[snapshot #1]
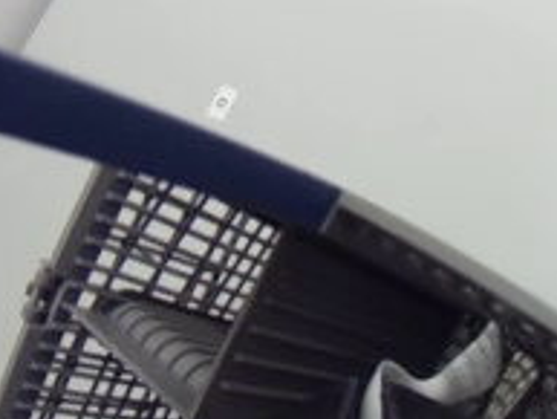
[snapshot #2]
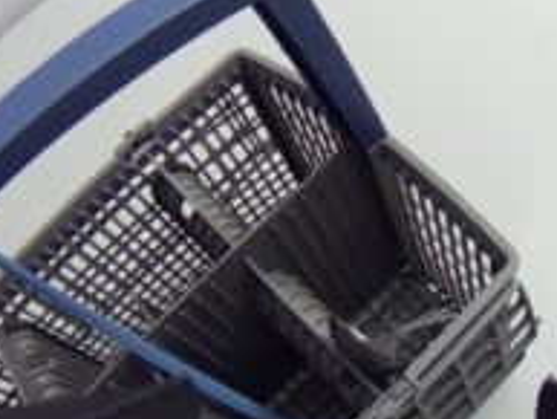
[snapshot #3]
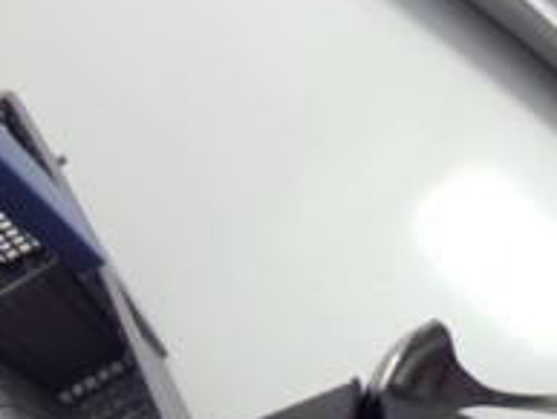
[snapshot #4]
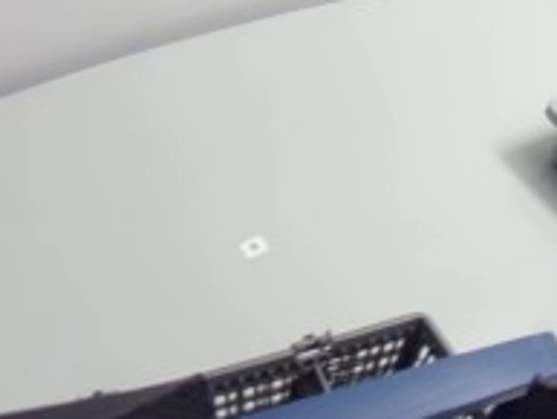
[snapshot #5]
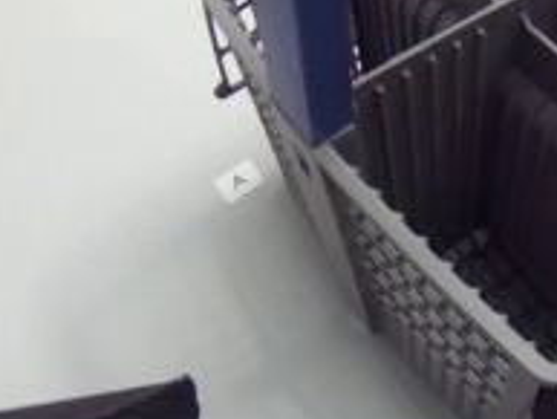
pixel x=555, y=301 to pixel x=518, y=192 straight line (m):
0.044
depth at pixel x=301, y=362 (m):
0.233
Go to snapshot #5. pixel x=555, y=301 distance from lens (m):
0.203
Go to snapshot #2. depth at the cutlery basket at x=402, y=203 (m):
0.241
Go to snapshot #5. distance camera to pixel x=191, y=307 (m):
0.253
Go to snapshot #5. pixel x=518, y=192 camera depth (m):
0.188
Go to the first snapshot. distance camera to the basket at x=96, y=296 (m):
0.197
